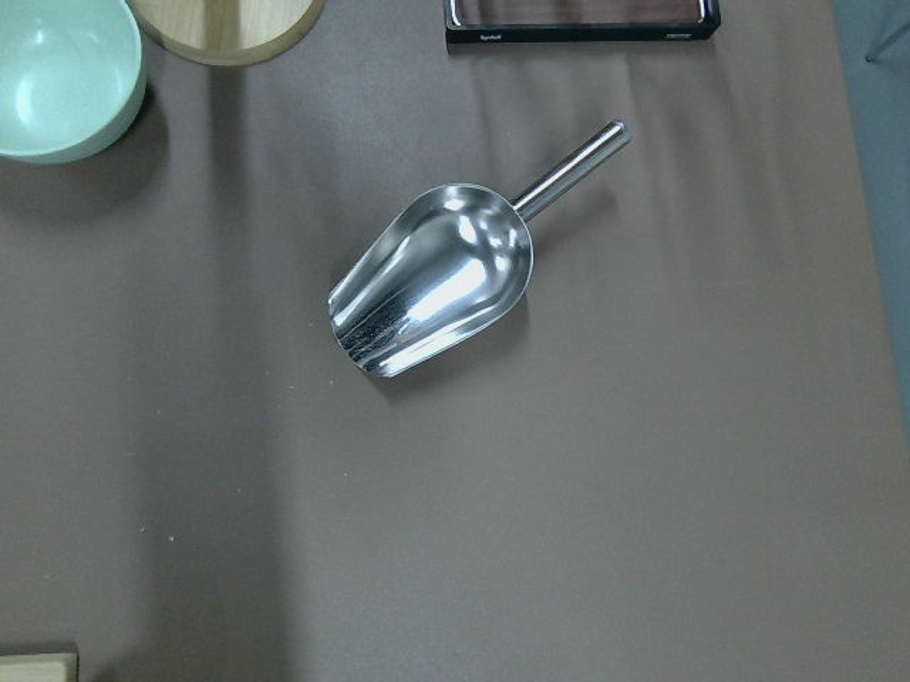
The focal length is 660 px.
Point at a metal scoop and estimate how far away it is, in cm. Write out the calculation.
Position in the image: (447, 269)
Endpoints: (435, 189), (527, 281)
Span in pixels = √((527 − 435)² + (281 − 189)²) = 130 px
Physical span ≈ 8.8 cm
Distance = focal length × physical span / span in pixels = 660 × 8.8 / 130 = 44.7 cm
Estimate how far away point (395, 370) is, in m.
0.441
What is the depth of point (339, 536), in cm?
43.7
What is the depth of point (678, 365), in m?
0.474
